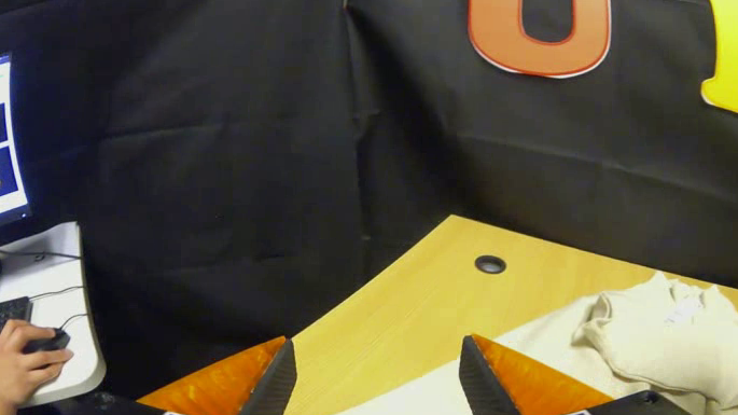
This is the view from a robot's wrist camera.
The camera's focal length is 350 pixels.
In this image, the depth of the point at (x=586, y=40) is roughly 451 mm.
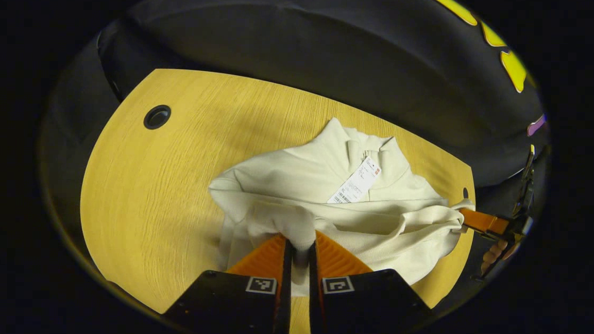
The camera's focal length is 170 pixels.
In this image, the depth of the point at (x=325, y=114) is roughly 241 mm.
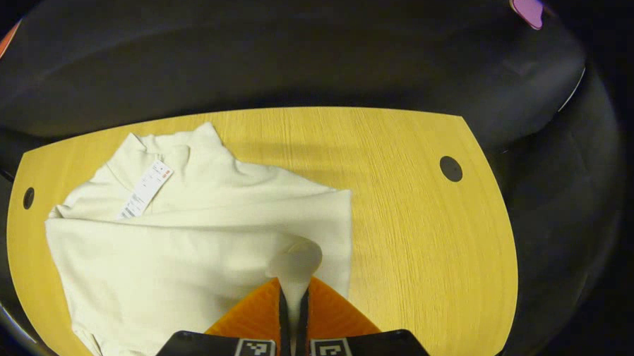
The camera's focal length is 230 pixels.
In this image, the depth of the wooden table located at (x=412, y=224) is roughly 310 mm.
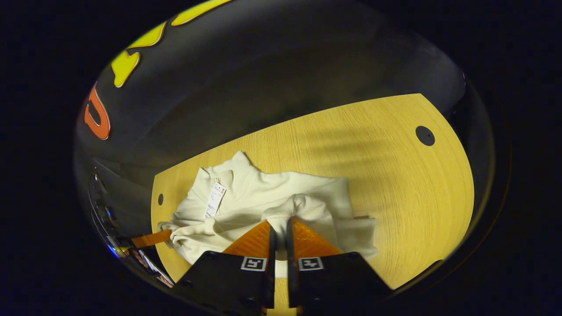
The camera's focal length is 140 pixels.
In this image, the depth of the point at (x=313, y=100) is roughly 297 mm.
